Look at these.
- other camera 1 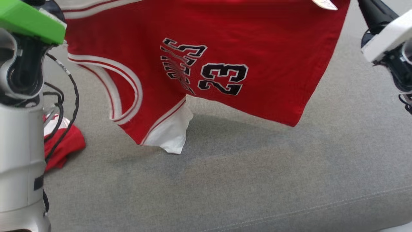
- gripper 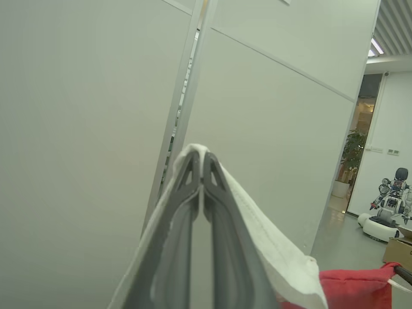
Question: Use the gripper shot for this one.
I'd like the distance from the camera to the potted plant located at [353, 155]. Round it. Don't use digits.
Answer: Four hundred forty-six centimetres.

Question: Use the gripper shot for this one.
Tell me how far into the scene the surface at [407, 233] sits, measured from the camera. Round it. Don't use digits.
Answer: Two hundred thirty-three centimetres.

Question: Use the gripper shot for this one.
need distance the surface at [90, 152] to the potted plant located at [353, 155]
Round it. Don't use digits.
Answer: Five hundred twelve centimetres.

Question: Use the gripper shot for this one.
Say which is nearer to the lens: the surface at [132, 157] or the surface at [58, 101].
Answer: The surface at [58, 101].

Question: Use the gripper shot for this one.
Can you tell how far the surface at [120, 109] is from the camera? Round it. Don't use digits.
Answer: Sixty-four centimetres.

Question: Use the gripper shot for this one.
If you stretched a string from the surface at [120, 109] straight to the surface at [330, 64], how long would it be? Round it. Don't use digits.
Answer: One hundred four centimetres.

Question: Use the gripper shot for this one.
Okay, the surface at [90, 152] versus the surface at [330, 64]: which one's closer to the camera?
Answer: The surface at [90, 152].

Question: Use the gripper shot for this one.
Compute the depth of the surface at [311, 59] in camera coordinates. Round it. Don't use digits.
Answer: Ninety-nine centimetres.

